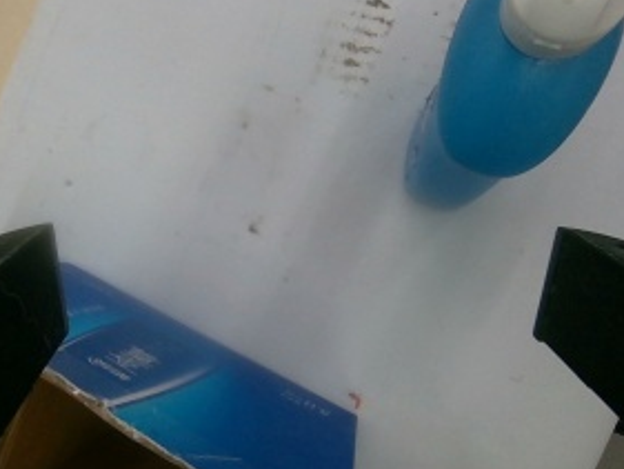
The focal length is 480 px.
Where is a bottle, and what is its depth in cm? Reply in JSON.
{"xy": [542, 16], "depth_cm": 13.8}
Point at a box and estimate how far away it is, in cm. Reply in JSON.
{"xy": [154, 412], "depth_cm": 20.9}
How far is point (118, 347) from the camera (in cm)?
26.0
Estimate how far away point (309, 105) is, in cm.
34.4
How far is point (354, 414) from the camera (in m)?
0.323
